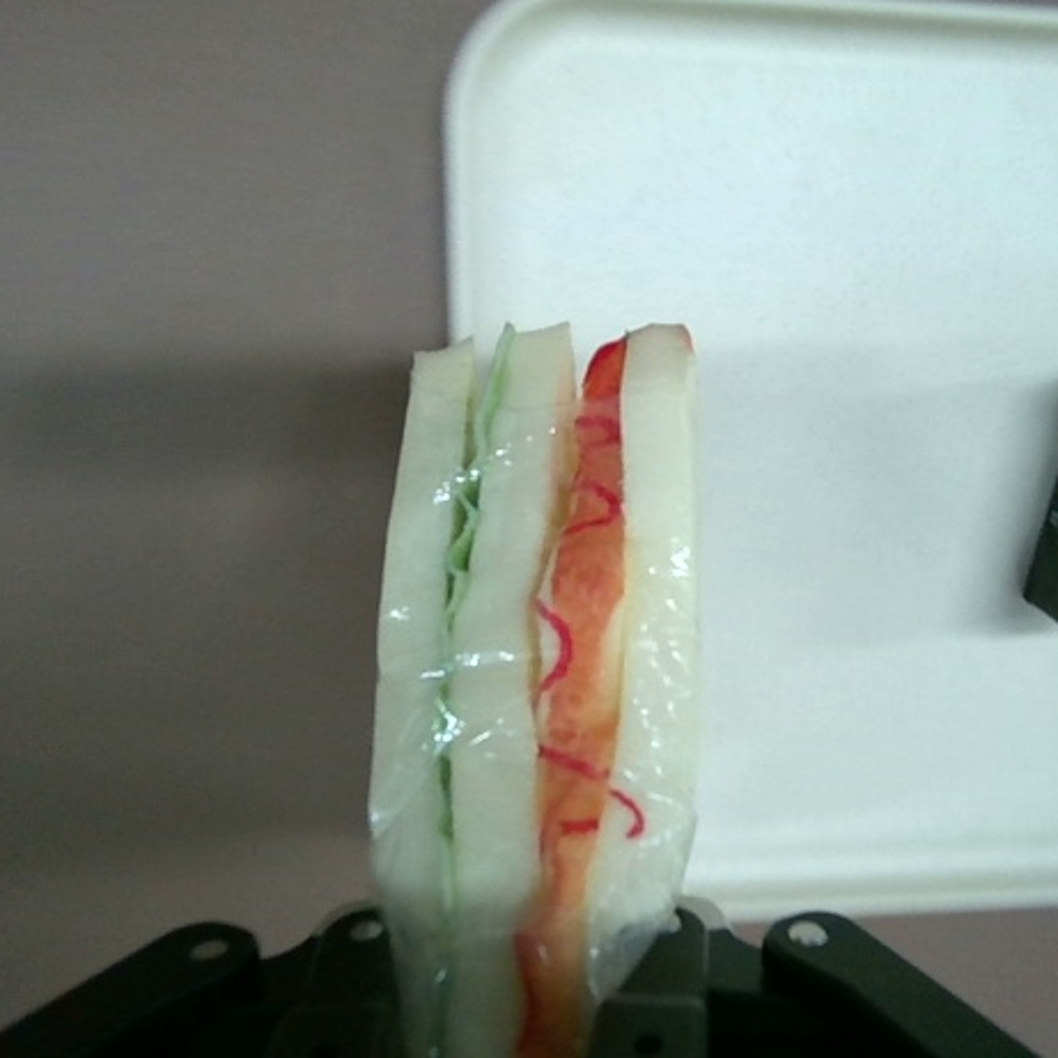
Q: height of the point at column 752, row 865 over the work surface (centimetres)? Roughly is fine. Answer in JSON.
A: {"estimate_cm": 0}
